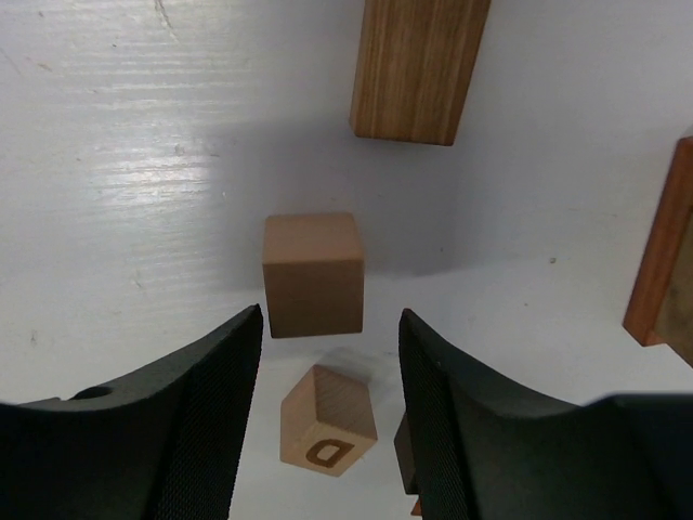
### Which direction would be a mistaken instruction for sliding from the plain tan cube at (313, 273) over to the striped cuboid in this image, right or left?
left

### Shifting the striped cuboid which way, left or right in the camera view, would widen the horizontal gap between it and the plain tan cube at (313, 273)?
right

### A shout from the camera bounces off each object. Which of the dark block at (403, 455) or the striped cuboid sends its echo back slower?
the dark block

